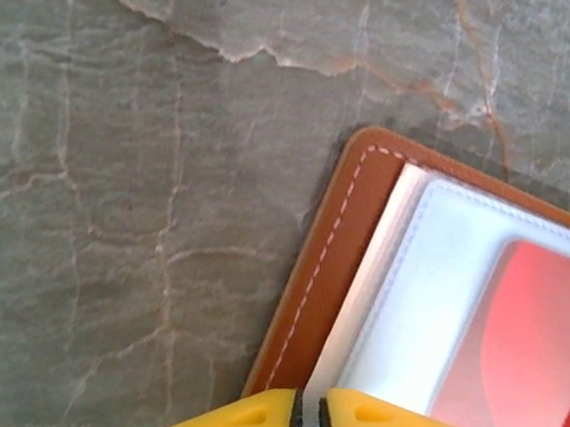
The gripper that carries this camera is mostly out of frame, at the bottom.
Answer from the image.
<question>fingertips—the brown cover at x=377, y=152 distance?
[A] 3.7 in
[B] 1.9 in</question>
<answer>B</answer>
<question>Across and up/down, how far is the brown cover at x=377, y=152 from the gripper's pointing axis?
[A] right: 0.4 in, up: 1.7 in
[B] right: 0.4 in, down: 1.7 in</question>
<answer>A</answer>
